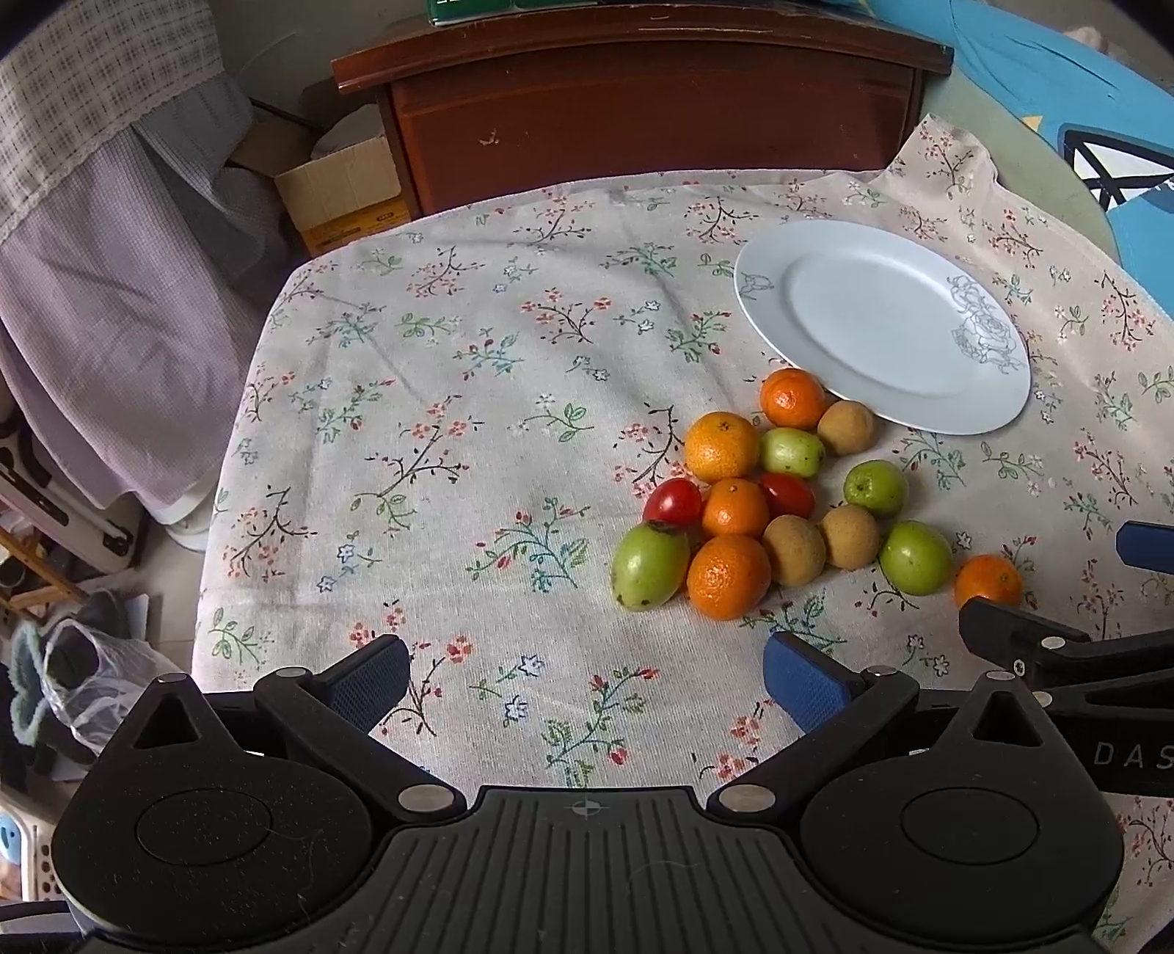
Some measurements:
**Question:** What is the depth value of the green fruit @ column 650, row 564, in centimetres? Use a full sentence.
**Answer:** From the viewpoint of this photo, the green fruit @ column 650, row 564 is 19.6 centimetres away.

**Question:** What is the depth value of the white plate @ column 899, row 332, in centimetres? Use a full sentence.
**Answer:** From the viewpoint of this photo, the white plate @ column 899, row 332 is 28.6 centimetres away.

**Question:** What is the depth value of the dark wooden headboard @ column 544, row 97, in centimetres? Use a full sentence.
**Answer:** From the viewpoint of this photo, the dark wooden headboard @ column 544, row 97 is 31.0 centimetres away.

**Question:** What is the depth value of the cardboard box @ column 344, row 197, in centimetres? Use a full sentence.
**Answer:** From the viewpoint of this photo, the cardboard box @ column 344, row 197 is 44.0 centimetres away.

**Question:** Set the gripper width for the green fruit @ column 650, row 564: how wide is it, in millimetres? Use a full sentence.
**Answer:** The green fruit @ column 650, row 564 is approximately 27 millimetres in width.

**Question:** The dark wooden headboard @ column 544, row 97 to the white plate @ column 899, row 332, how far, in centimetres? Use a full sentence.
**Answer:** The real-world distance between the dark wooden headboard @ column 544, row 97 and the white plate @ column 899, row 332 is approximately 29.0 centimetres.

